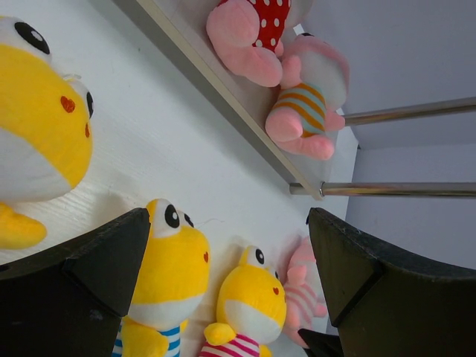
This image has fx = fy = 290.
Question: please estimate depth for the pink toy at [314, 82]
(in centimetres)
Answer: The estimated depth of the pink toy at [314, 82] from the camera is 37.6 centimetres.

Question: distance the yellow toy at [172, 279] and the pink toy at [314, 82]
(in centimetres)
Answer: distance from the yellow toy at [172, 279] to the pink toy at [314, 82] is roughly 29.2 centimetres

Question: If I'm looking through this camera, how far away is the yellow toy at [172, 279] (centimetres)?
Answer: In camera coordinates, the yellow toy at [172, 279] has a depth of 25.3 centimetres.

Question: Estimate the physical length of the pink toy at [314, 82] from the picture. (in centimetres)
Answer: The overall length of the pink toy at [314, 82] works out to 14.9 centimetres.

